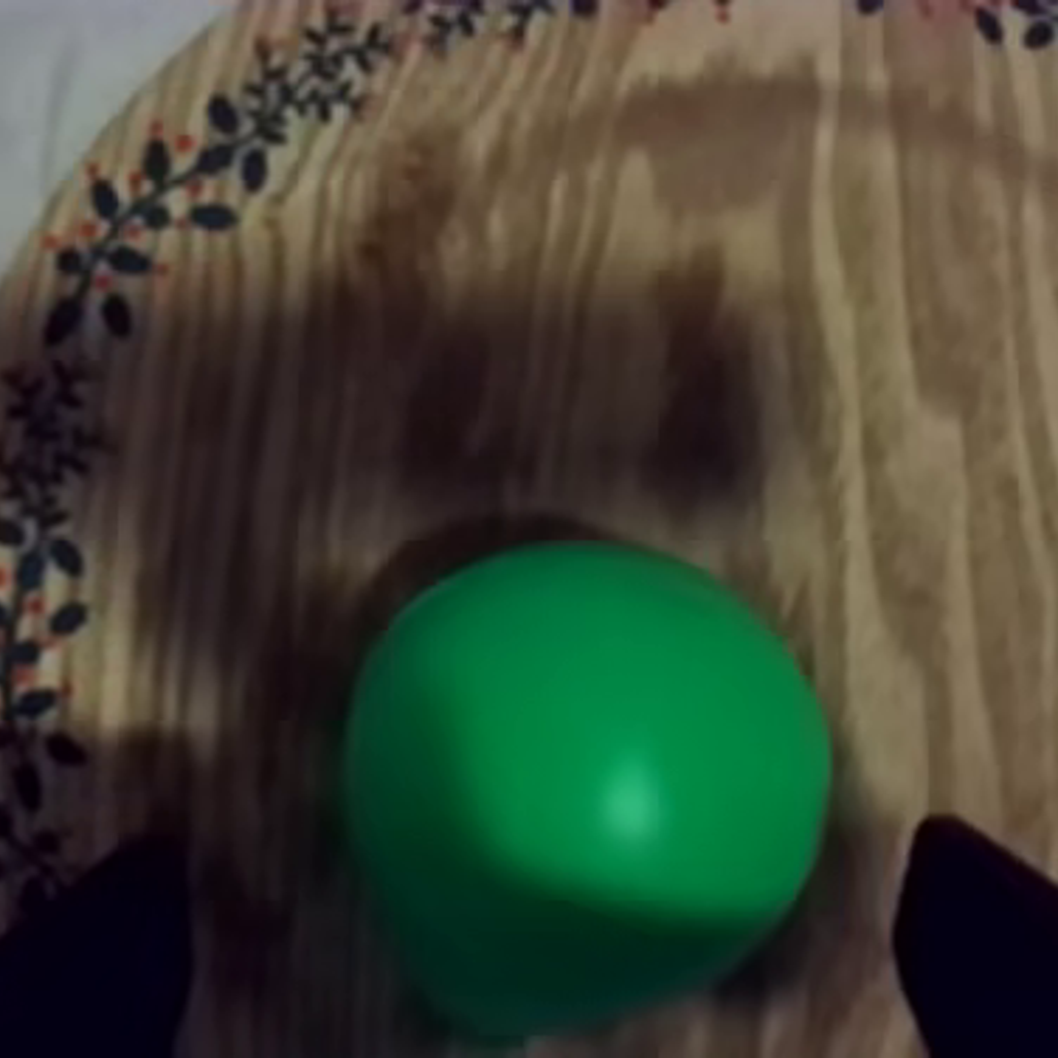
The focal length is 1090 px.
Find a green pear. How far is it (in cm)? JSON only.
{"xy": [586, 783], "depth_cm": 13.5}
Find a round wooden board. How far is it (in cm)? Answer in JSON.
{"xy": [1045, 451], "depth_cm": 18.7}
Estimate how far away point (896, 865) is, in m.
0.189
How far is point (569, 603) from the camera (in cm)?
14.6
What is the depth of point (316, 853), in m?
0.189
